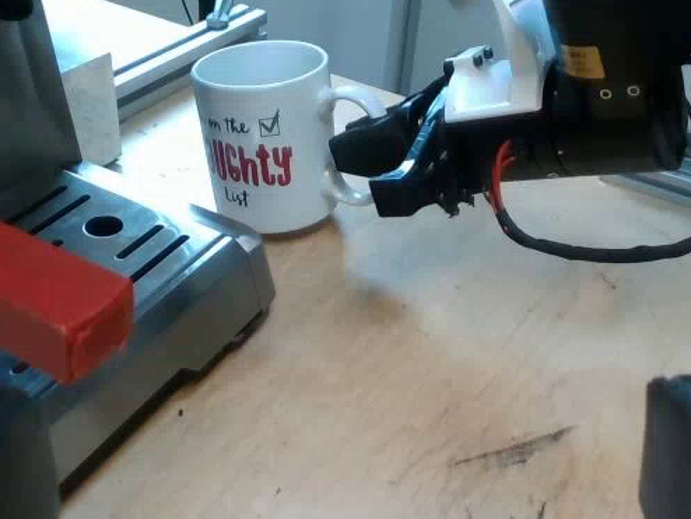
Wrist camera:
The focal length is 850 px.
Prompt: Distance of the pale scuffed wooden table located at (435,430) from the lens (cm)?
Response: 41.2

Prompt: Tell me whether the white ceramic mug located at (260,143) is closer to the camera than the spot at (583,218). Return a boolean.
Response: True

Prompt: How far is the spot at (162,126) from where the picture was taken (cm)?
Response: 63.6

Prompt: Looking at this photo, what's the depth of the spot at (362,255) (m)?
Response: 0.524

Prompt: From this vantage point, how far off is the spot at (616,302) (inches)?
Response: 19.9

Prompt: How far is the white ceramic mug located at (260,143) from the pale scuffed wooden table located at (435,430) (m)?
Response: 0.184

